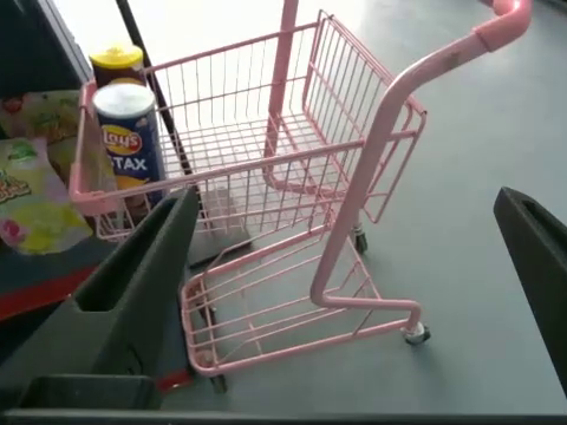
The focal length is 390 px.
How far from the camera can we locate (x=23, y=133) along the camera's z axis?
0.729 meters

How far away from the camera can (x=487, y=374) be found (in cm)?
104.0

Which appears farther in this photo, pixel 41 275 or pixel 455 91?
pixel 455 91

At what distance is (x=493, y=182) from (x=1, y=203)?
1.552 meters

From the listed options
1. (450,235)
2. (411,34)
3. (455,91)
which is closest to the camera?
(450,235)

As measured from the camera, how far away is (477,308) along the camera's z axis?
1.171 metres

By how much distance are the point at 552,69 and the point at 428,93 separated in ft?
2.560

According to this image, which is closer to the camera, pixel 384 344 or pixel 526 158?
pixel 384 344

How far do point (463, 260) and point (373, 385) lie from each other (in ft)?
1.765

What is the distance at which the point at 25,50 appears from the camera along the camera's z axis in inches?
26.94

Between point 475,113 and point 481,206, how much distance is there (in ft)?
1.956

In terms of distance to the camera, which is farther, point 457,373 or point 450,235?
point 450,235

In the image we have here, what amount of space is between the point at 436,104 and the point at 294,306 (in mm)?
1275

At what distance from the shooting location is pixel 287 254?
129.4 cm

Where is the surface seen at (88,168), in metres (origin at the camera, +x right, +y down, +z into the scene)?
(-0.267, -0.061, 0.559)

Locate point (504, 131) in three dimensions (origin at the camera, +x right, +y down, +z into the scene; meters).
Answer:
(1.017, -0.371, 1.697)

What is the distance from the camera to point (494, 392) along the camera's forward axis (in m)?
1.009

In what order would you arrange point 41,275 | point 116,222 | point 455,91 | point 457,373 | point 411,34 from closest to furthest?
point 116,222 → point 41,275 → point 457,373 → point 455,91 → point 411,34

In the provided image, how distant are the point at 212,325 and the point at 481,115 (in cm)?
154.1

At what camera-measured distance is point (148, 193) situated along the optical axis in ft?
1.719

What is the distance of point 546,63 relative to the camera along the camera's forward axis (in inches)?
81.33

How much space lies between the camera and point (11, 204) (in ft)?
2.138

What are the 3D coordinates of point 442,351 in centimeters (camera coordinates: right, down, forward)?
(46.4, 40.5, 109.5)
